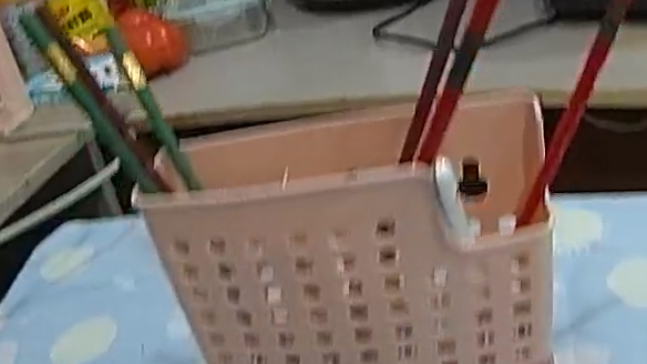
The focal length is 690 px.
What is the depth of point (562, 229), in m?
0.466
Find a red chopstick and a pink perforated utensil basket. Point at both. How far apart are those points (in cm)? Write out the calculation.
Red chopstick: pixel (470, 33), depth ≈ 23.7 cm
Pink perforated utensil basket: pixel (334, 299), depth ≈ 31.4 cm
Gap across the image ≈ 11.0 cm
Depth gap = 31.4 - 23.7 = 7.7 cm
Straight-line distance = √(gap across the image² + depth gap²) = √(11.0² + 7.7²) = 13.4 cm
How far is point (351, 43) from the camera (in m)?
0.806
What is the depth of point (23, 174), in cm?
60.0
